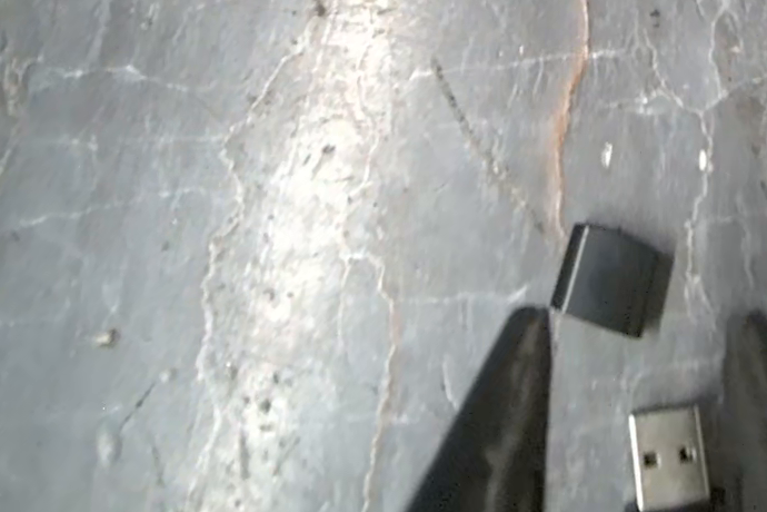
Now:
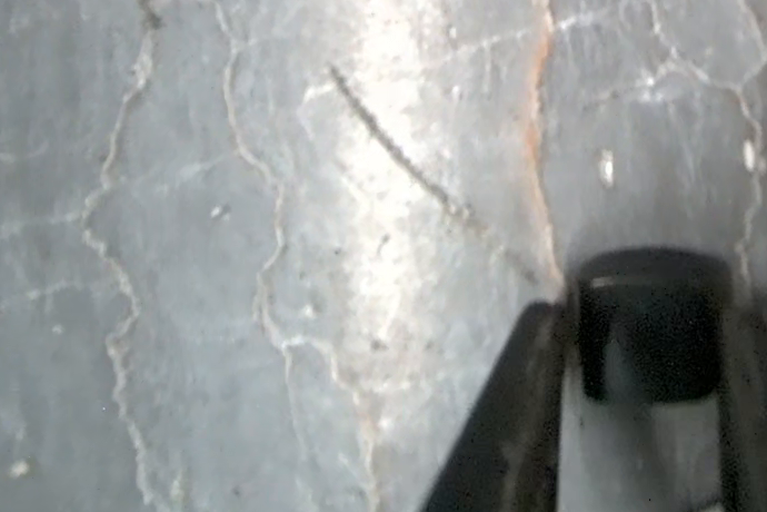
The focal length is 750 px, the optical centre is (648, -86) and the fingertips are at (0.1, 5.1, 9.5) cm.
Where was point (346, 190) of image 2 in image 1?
[423, 146]
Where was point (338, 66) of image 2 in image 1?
[439, 59]
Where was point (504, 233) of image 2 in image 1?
[528, 192]
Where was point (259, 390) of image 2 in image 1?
[318, 292]
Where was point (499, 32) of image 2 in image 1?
[552, 53]
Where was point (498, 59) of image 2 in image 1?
[547, 71]
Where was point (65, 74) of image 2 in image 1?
[245, 36]
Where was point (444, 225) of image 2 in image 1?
[486, 181]
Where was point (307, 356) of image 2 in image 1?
[362, 269]
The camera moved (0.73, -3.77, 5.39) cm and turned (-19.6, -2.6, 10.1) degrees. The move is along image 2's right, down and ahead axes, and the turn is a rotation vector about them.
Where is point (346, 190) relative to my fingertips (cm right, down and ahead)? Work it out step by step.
Match in image 1: (423, 146)
Lens distortion: small
With the camera's turn undone = (423, 146) rotated by (19.6, 2.6, -10.1) degrees = (490, -87)
Shift in y = -87 - 190 = -277 px
Pixels from centre = -87 - (-86) = -1 px
Depth = (focal length · move down - pixels from centre · move ahead) / shift = (750 · (-3.77) - (-1) · 5.39) / (-277) = (-2827.5 - (-5.39)) / (-277) = -2822.11 / (-277) = 10.2 cm
Right of the camera ≈ -4.1 cm
Down from the camera ≈ 3.5 cm
From the fingertips = (right, down, depth) - fingertips = (-4.1, 3.5, 10.2) - (0.1, 5.1, 9.5) = (-4.2, -1.6, 0.7) cm
Would closing now pinch that exact spot? maybe
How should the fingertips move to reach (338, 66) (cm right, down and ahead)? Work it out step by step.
Match in image 1: (439, 59)
Lens distortion: small
With the camera's turn undone = (439, 59) rotated by (19.6, 2.6, -10.1) degrees = (484, -168)
Shift in y = -168 - 66 = -234 px
Pixels from centre = -168 - (-86) = -82 px
Depth = (focal length · move down - pixels from centre · move ahead) / shift = (750 · (-3.77) - (-82) · 5.39) / (-234) = (-2827.5 - (-441.98)) / (-234) = -2385.52 / (-234) = 10.2 cm
Right of the camera ≈ -4.2 cm
Down from the camera ≈ 1.9 cm
From the fingertips = (right, down, depth) - fingertips = (-4.2, 1.9, 10.2) - (0.1, 5.1, 9.5) = (-4.3, -3.2, 0.7) cm
Would closing now pinch that exact spot? no
